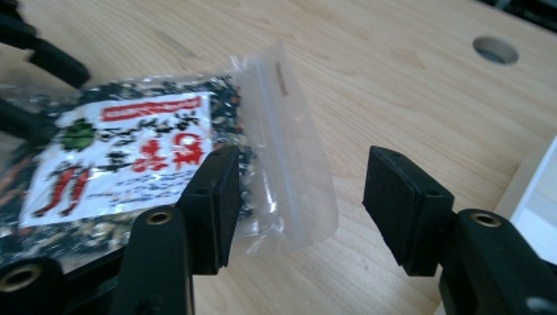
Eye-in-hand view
From the lens, the spot at pixel 65,292 is about 6.1 centimeters away.
From the lens, the spot at pixel 346,51 is about 29.9 centimeters away.
From the lens, the spot at pixel 534,176 is about 16.4 centimeters away.
From the lens, the spot at pixel 231,34 is about 30.4 centimeters away.
From the lens, the spot at pixel 16,210 is about 17.8 centimeters away.
From the lens, the spot at pixel 392,225 is about 8.8 centimeters away.
Relative to the camera, the spot at pixel 46,66 sits at a depth of 22.6 centimeters.
